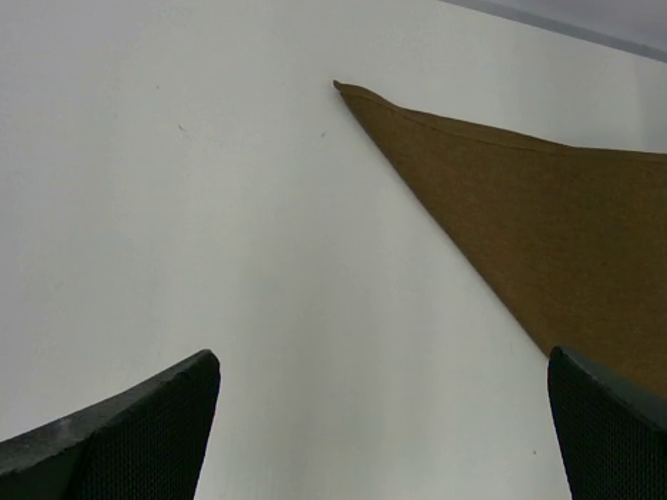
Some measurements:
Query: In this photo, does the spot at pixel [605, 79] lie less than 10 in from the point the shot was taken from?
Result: no
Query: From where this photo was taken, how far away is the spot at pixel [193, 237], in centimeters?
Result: 49.1 cm
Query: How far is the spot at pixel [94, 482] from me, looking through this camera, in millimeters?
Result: 88 mm
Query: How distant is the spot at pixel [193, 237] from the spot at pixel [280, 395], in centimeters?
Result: 15.4 cm
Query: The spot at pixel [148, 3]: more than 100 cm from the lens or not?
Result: no
